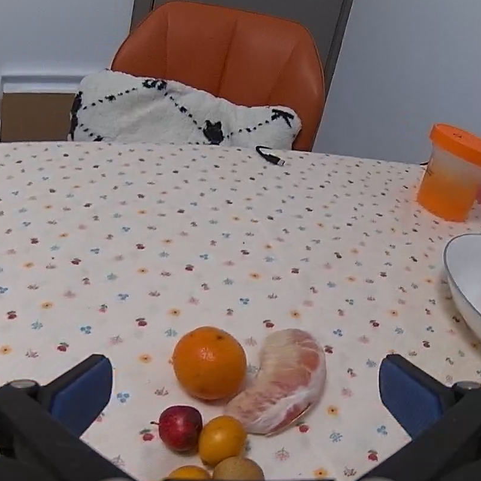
Question: What's the small round orange fruit at [207, 355]'s width? Roughly is fine.
Answer: roughly 4 centimetres

Question: Checking: how far is the small round orange fruit at [207, 355] from the orange-lidded translucent tub at [463, 160]? Roughly is fine.
Answer: Roughly 42 centimetres.

Question: Give me the range from the camera to the small round orange fruit at [207, 355]. Roughly is fine.
Answer: The depth is 24 centimetres.

Question: Please tell me the depth of the orange-lidded translucent tub at [463, 160] as seen from the camera. Roughly is fine.
Answer: Approximately 49 centimetres.

